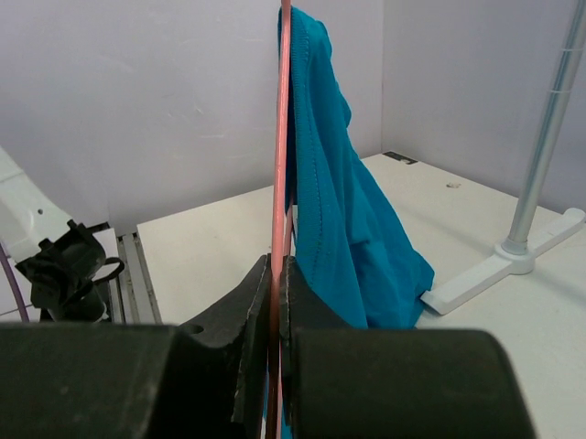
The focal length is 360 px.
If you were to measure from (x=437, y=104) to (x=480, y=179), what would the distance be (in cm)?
20.4

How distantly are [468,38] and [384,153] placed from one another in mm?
355

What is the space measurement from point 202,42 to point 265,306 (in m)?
0.768

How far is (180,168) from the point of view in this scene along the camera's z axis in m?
0.808

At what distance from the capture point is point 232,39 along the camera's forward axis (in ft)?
2.463

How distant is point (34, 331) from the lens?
0.035 meters

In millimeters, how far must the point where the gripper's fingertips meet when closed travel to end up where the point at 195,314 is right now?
410

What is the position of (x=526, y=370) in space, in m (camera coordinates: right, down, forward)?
(0.255, 0.160, 0.389)

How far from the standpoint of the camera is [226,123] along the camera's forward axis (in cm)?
81.6

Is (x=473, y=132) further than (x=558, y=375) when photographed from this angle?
Yes

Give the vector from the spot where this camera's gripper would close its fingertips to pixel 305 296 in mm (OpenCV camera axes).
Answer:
(10, 3, -50)

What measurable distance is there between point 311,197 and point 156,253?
1.875ft

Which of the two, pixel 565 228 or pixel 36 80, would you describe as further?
pixel 36 80

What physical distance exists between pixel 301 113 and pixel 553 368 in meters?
0.416

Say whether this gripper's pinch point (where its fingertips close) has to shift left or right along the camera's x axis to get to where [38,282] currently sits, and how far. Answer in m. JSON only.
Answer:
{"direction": "left", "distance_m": 0.301}

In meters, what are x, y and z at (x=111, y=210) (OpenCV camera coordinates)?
(-0.395, -0.031, 0.773)

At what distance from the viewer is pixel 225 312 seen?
3.43 inches

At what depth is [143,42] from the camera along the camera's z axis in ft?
2.225

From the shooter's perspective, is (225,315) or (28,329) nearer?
(28,329)

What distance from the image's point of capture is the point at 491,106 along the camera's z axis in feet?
2.393

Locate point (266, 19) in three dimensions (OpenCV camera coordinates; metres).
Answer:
(-0.057, -0.443, 0.767)

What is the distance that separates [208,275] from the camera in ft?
1.957

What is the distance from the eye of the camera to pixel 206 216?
0.789m

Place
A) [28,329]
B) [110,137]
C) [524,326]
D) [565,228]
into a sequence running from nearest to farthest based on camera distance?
[28,329] < [524,326] < [565,228] < [110,137]

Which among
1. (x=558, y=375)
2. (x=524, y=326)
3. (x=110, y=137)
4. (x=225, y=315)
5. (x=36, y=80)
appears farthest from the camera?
(x=110, y=137)

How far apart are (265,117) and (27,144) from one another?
47.9 cm

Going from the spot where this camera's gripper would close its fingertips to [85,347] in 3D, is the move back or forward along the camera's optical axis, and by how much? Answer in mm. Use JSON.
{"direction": "back", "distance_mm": 116}
